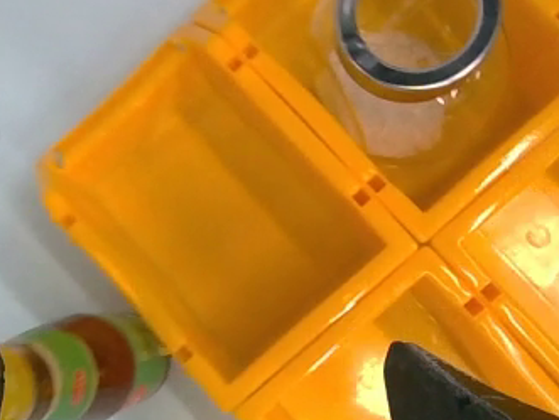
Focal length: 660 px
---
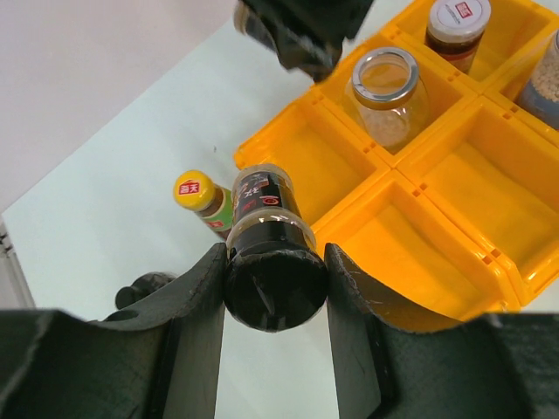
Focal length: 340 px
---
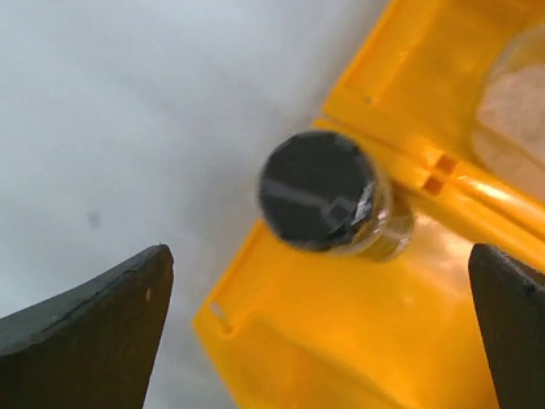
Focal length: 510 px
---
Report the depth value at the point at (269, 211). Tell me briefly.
Around 6.8 in.
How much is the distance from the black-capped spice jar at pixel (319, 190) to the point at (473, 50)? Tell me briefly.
Close to 5.9 in.
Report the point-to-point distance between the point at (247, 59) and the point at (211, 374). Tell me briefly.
6.7 in or so.
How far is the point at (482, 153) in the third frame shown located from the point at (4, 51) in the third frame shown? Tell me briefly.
They're about 10.1 in apart.
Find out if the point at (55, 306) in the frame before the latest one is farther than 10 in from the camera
Yes.
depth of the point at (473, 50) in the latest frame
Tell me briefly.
Roughly 10.2 in from the viewpoint.
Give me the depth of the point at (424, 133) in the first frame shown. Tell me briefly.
Approximately 13.3 in.
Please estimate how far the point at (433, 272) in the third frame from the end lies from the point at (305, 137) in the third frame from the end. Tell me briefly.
Close to 3.4 in.
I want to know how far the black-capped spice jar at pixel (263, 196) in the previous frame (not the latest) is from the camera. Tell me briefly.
The depth is 6.5 in.
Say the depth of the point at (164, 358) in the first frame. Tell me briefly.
14.5 in.
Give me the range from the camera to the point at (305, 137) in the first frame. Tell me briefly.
Close to 12.6 in.
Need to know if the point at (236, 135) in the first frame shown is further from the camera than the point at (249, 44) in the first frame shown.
Yes.
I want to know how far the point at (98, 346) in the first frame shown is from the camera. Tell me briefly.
About 10.6 in.
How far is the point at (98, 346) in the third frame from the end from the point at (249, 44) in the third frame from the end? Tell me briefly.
Around 6.4 in.
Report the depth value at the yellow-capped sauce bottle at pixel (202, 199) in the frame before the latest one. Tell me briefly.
Its depth is about 10.9 in.
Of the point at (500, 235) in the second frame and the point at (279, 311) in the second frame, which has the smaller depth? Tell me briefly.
The point at (279, 311) in the second frame is in front.
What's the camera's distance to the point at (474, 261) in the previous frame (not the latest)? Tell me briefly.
Maybe 12.6 in.
